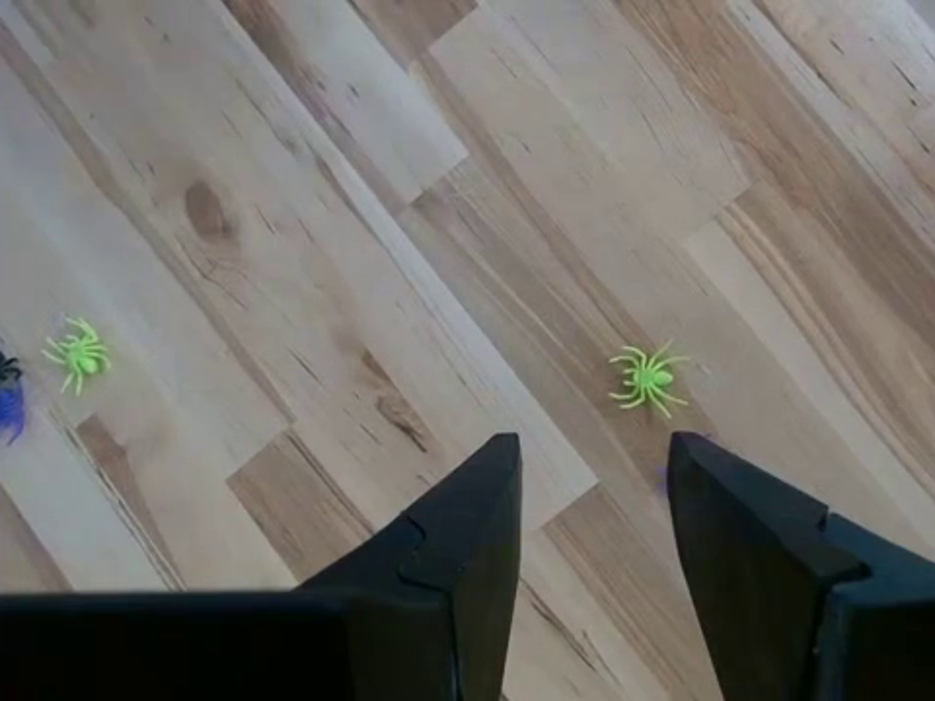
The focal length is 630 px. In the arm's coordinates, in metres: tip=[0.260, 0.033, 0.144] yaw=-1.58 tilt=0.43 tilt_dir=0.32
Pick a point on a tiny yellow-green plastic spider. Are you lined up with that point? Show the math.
Tiny yellow-green plastic spider: pixel (78, 353)
Spot straight below the gripper: (623, 413)
Offset right in the image ≈ -0.250 m
Offset up in the image ≈ 0.026 m
Image right, in the arm's axes = (cos(yaw), sin(yaw)) = (cos(-1.58), sin(-1.58)) = (-0.009, -1.000)
Image up, in the arm's axes = (-sin(yaw), cos(yaw)) = (1.000, -0.009)
Move = offset right * image right + offset up * image up = -0.250 * (-0.009, -1.000) + 0.026 * (1.000, -0.009) = (0.028, 0.250) m
New position = tip + move = (0.260, 0.033) + (0.028, 0.250) = (0.288, 0.283) m
Length of the move = sqrt(0.028^2 + 0.250^2) = 0.252 m
Lined up (within 0.02 m)? 0.252 >= 0.02, so no
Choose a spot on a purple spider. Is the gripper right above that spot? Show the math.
Purple spider: pixel (6, 409)
Spot straight below the gripper: (623, 413)
Offset right in the image ≈ -0.286 m
Offset up in the image ≈ -0.001 m
Image right, in the arm's axes = (cos(yaw), sin(yaw)) = (cos(-1.58), sin(-1.58)) = (-0.009, -1.000)
Image up, in the arm's axes = (-sin(yaw), cos(yaw)) = (1.000, -0.009)
Move = offset right * image right + offset up * image up = -0.286 * (-0.009, -1.000) + (-0.001) * (1.000, -0.009) = (0.002, 0.286) m
New position = tip + move = (0.260, 0.033) + (0.002, 0.286) = (0.262, 0.319) m
Length of the move = sqrt(0.002^2 + 0.286^2) = 0.286 m
Lined up (within 0.02 m)? 0.286 >= 0.02, so no
